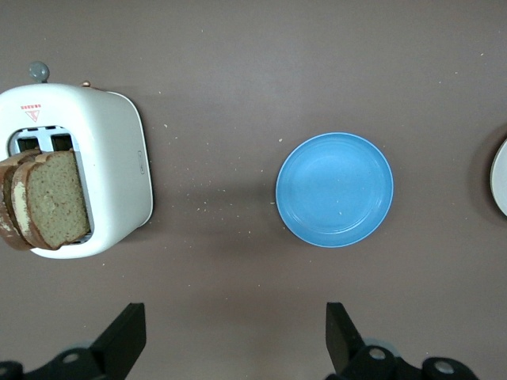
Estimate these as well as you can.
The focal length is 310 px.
Per the wrist feed, pointing the jaws at the white toaster seen at 50,116 needs a move up.
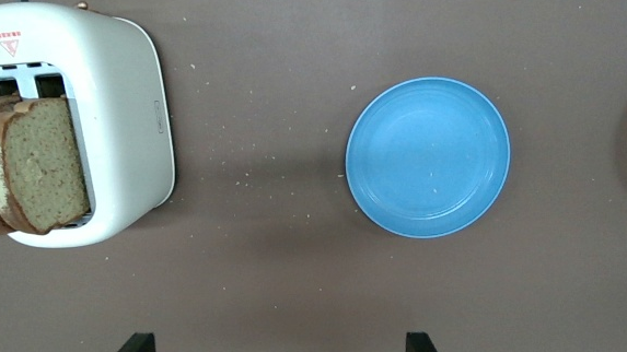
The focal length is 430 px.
Per the wrist feed, pointing the jaws at the toaster seen at 34,50 needs a move up.
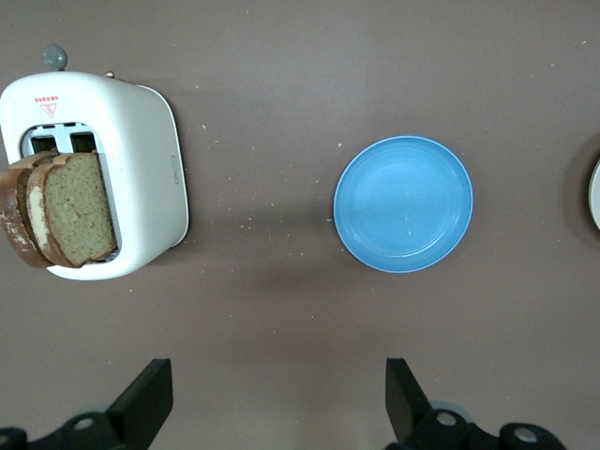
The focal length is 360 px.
Per the wrist feed, pointing the jaws at the tan bread slice seen at 67,202 needs a move up.
